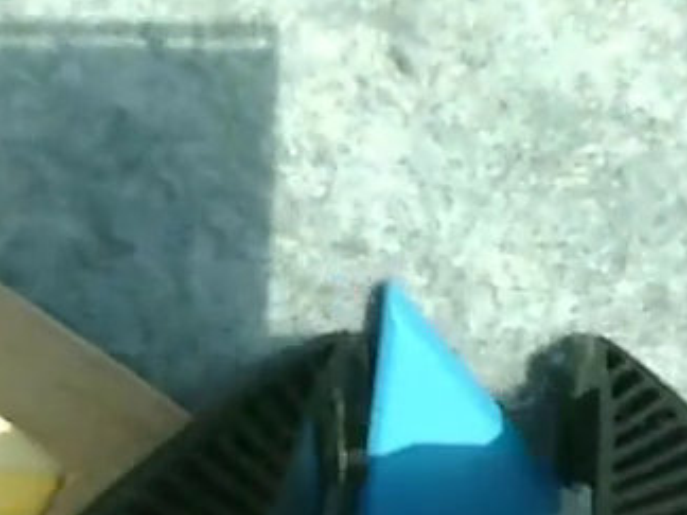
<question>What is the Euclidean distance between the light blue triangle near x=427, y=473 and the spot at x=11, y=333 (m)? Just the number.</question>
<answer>0.048</answer>
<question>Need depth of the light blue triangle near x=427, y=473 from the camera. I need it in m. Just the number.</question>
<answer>0.110</answer>
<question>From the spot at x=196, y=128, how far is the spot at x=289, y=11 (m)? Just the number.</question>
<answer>0.017</answer>
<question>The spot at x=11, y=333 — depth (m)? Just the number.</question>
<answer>0.108</answer>
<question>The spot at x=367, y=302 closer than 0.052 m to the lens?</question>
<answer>no</answer>
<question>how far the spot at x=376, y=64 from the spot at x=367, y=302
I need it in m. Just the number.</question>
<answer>0.029</answer>
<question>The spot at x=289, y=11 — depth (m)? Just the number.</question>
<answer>0.105</answer>
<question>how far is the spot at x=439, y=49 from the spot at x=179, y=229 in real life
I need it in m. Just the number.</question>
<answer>0.037</answer>
